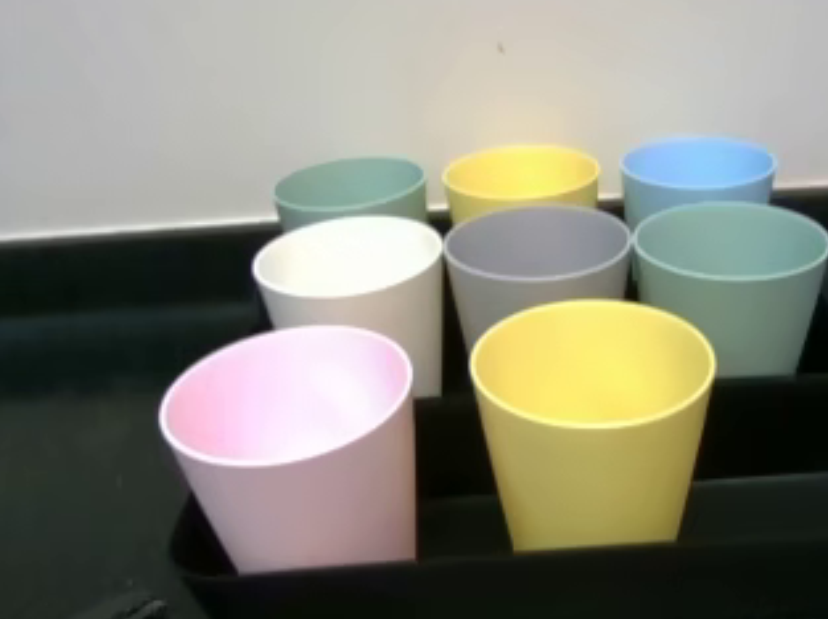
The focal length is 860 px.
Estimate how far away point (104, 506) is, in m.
0.366
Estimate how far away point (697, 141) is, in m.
0.440
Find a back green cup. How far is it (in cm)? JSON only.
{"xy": [734, 255], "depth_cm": 36.9}
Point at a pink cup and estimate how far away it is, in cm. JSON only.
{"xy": [287, 411], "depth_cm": 29.2}
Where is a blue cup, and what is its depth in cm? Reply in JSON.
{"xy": [728, 162], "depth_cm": 43.4}
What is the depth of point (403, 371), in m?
0.266
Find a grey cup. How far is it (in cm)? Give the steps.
Location: (535, 255)
Opposite edges: (454, 289), (627, 231)
Size in the image = sqrt((627 - 454)^2 + (289 - 231)^2) = 182 px
Actual size: about 7.6 cm
Depth = focal length * actual size / size in the image = 860 * 7.6 / 182 = 35.9 cm
